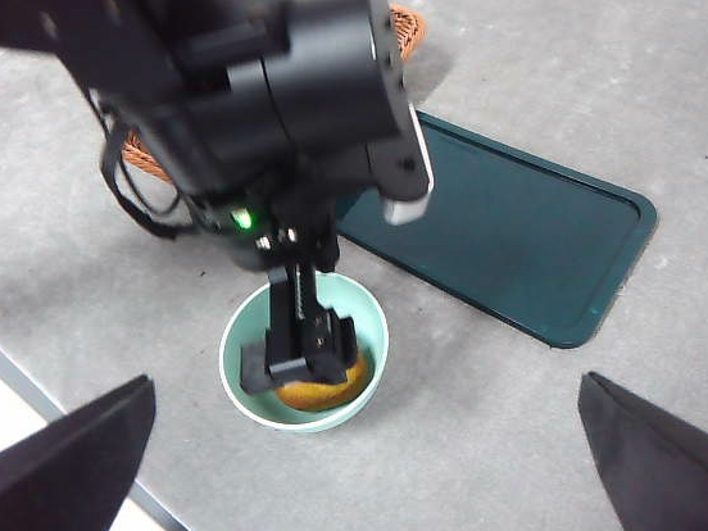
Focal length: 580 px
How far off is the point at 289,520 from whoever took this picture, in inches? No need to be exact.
16in.
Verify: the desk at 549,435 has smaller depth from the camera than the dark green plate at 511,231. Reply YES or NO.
YES.
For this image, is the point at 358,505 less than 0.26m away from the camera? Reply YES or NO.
NO.
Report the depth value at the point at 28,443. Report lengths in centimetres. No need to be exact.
9cm.
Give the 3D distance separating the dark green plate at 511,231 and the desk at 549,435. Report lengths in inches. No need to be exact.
7in.
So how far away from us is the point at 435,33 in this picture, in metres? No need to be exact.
0.66m.
